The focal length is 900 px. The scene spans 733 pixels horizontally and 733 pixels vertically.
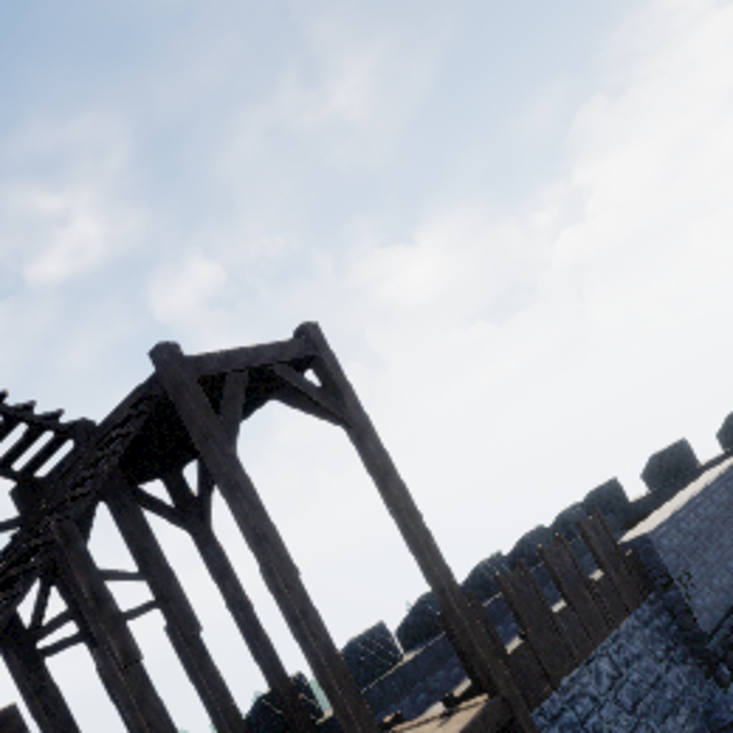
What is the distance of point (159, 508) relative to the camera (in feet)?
48.5

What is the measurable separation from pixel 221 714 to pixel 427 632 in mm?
10079

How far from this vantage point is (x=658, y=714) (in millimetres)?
17580

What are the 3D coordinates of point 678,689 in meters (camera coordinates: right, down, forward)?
(6.47, 6.84, 18.71)

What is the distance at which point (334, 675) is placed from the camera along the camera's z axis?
10.0m

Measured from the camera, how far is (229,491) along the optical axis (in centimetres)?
1059

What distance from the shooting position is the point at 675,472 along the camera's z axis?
103 feet

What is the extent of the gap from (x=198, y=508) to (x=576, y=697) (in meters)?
7.54

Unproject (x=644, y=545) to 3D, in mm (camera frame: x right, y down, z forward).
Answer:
(6047, 4115, 20344)

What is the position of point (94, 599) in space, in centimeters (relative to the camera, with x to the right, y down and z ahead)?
(-280, 239, 874)

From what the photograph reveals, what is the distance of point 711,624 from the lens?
2018 centimetres

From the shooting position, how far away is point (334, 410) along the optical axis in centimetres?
1300

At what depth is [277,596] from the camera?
406 inches

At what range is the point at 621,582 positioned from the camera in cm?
1923
